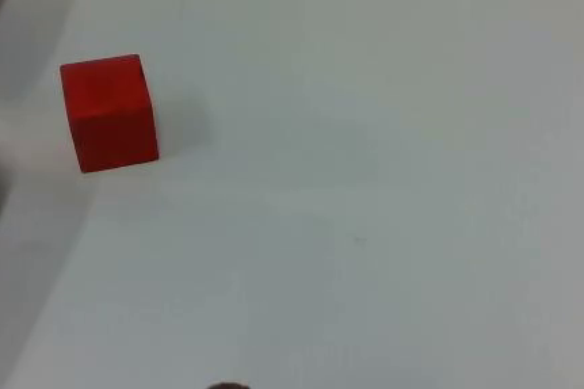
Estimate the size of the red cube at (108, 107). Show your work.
Actual span ~ 6.6 cm
Edge pixels: (101, 60), (118, 165)
Span in the image = sqrt((118 - 101)**2 + (165 - 60)**2) = 106 px
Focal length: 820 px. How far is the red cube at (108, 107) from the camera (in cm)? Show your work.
Depth = focal length * actual span / span in the image = 820 * 6.6 / 106 = 51.1 cm
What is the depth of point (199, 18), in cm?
62.0
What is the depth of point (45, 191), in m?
0.507
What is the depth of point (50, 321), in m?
0.446
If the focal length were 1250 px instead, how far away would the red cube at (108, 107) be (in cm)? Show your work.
Depth = focal length * actual span / span in the image = 1250 * 6.6 / 106 = 77.8 cm
